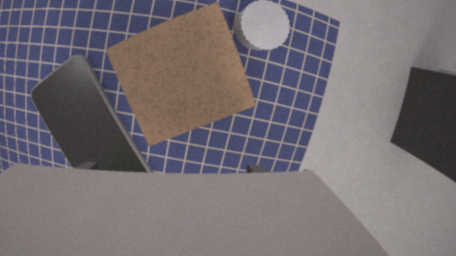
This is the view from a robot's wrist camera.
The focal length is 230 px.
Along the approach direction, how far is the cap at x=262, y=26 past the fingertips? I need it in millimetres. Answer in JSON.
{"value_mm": 47}
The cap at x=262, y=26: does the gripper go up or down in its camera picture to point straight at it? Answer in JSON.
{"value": "up"}
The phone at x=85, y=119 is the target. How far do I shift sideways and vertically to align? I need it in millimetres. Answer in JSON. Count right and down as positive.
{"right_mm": -85, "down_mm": -14}
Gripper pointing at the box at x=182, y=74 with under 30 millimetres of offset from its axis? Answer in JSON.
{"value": false}
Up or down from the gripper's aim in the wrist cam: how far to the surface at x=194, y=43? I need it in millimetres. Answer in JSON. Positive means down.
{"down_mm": -72}
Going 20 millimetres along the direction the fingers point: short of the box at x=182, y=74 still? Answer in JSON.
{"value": true}
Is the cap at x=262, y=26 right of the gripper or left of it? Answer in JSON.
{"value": "right"}
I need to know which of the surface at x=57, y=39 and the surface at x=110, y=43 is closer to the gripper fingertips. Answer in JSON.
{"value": "surface at x=110, y=43"}
